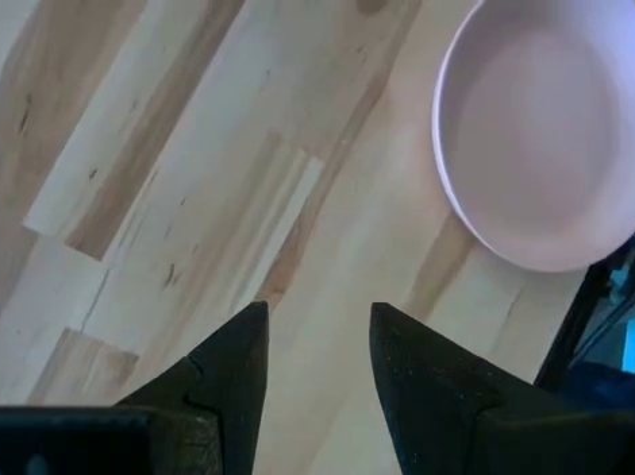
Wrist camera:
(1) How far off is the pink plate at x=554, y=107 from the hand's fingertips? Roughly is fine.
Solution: 30 centimetres
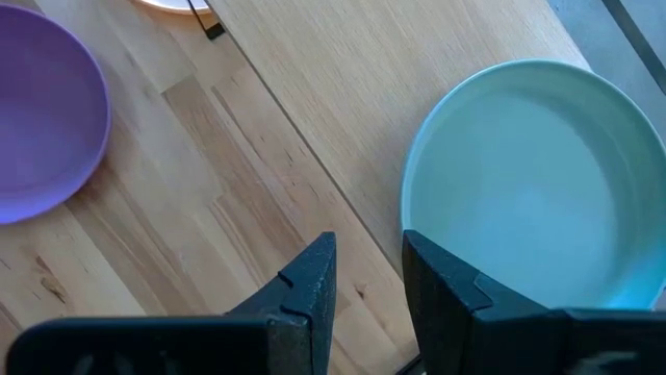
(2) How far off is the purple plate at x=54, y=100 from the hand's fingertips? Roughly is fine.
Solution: 37 centimetres
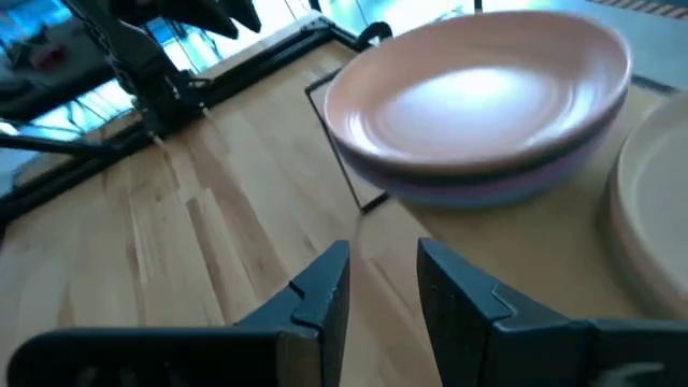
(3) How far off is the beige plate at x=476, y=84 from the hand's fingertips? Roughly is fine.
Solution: 22 centimetres
